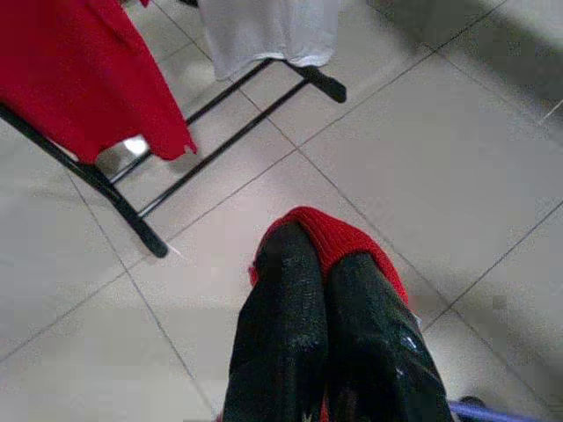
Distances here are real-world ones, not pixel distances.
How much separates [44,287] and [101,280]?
6.08 inches

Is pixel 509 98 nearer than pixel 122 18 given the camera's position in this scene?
No

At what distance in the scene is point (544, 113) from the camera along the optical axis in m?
0.96

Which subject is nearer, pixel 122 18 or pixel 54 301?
pixel 122 18

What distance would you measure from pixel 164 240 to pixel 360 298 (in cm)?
92.1

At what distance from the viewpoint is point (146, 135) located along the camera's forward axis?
713mm

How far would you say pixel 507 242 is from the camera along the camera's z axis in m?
0.86

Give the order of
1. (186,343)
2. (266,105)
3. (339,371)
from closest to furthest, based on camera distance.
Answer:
(339,371)
(186,343)
(266,105)

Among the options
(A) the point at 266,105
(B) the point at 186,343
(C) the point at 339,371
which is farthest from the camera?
(A) the point at 266,105

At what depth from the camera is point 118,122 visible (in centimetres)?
69.5

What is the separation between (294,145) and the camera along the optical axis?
99.5cm

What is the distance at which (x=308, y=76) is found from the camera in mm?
1065

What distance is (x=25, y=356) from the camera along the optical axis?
85.5 centimetres

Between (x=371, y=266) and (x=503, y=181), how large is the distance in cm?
100.2

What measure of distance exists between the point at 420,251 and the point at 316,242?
2.818ft

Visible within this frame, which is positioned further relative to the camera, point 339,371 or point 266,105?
point 266,105

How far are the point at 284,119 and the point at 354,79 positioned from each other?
24.2 cm

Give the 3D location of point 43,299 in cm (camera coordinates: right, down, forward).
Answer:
(-60.9, 22.4, 89.8)

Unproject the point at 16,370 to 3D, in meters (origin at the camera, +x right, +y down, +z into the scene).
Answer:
(-0.638, 0.380, 0.847)

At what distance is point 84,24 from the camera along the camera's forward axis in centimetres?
48.0

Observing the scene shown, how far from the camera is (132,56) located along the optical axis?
0.55 meters

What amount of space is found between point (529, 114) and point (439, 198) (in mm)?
357

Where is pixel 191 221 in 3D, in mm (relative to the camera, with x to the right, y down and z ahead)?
(-244, 30, 936)
